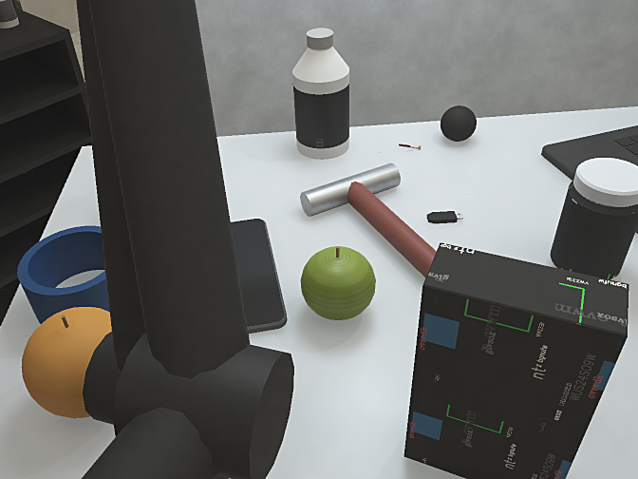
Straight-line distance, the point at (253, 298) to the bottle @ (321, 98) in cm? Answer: 26.3 cm
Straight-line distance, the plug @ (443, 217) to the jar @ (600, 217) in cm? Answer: 15.8 cm
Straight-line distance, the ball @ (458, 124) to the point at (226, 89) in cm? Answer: 49.1 cm
